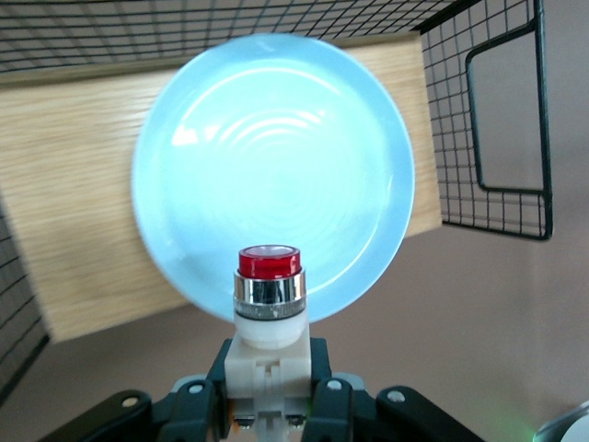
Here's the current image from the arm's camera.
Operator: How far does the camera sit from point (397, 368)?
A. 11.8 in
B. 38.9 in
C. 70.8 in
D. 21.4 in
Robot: D
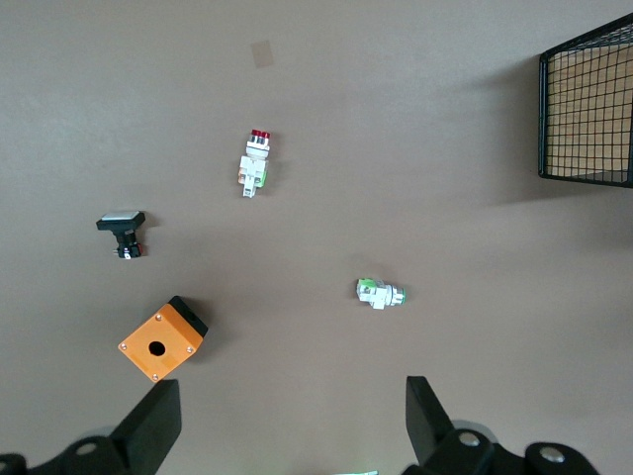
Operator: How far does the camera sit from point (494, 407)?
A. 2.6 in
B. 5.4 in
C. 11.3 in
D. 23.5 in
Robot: D
